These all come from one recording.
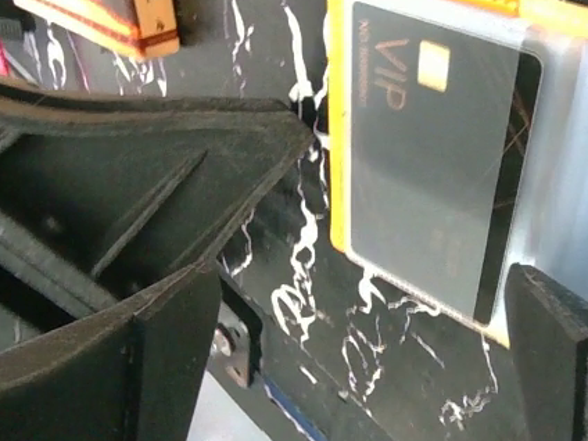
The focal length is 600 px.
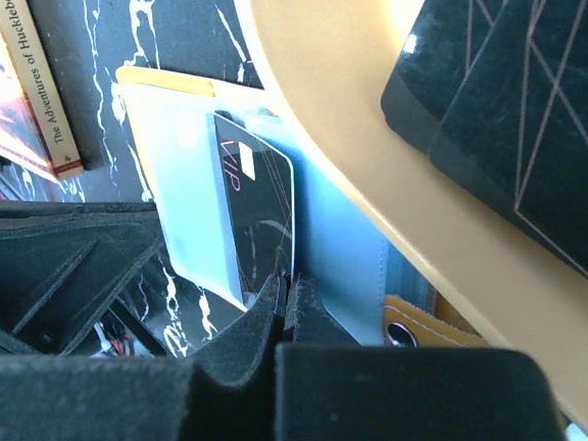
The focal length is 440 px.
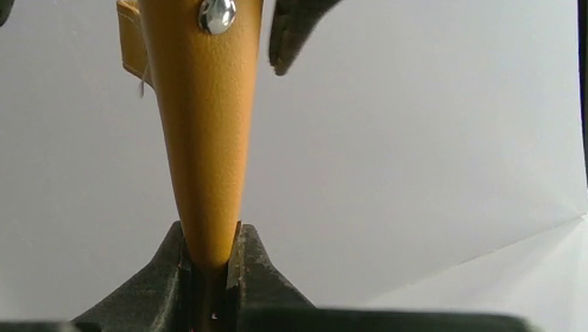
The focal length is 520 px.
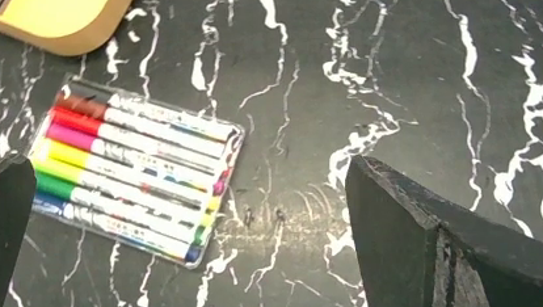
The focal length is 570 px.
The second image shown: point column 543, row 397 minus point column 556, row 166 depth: -29mm
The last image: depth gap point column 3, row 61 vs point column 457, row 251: 352mm
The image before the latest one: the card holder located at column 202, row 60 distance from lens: 78mm
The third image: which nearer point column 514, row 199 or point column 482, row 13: point column 482, row 13
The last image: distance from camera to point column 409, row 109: 413mm
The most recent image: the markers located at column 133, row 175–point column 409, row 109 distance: 201mm
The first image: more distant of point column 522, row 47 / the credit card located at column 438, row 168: the credit card located at column 438, row 168
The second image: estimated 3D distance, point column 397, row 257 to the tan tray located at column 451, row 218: 53mm
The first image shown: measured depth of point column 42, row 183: 173mm
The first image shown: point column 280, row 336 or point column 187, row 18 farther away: point column 280, row 336
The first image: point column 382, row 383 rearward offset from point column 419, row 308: 44mm
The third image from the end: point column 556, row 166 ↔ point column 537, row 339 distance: 24mm
